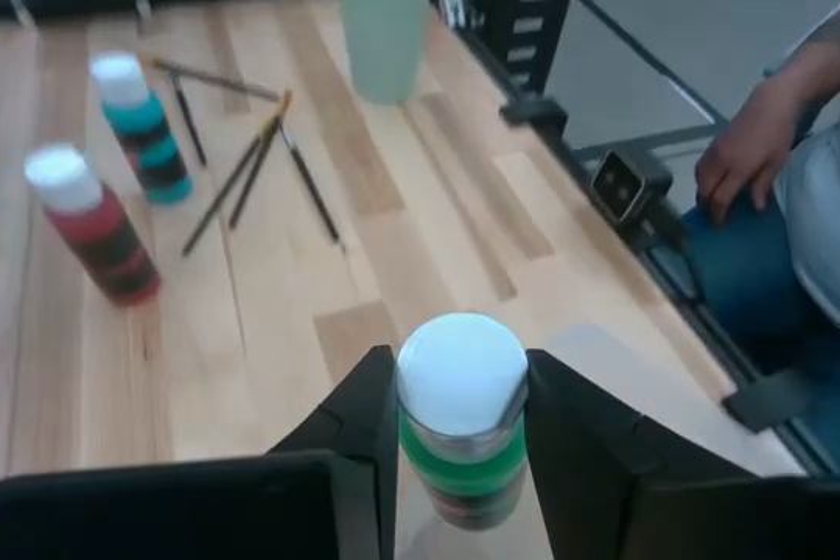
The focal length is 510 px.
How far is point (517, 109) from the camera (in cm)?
45.3
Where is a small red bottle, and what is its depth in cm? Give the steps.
Position in the image: (84, 210)
Edge pixels: (40, 149), (147, 298)
Apparent span = sqrt((147 - 40)**2 + (298 - 149)**2) = 183 px
Real span ~ 9.9 cm
Distance from the camera = focal length * real span / apparent span = 510 * 9.9 / 183 = 27.6 cm
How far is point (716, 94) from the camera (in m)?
1.960
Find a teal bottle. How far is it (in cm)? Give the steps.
Position in the image: (129, 101)
Edge pixels: (118, 138), (164, 115)
Apparent span = sqrt((164 - 118)**2 + (138 - 115)**2) = 51 px
Real span ~ 3.1 cm
Distance from the camera = focal length * real span / apparent span = 510 * 3.1 / 51 = 31.0 cm
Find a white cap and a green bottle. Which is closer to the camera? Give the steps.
White cap: pixel (61, 176), depth ~ 23.6 cm
Green bottle: pixel (389, 44), depth ~ 41.0 cm
Compare the depths: 23.6 < 41.0
Closer: white cap
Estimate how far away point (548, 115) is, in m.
0.449
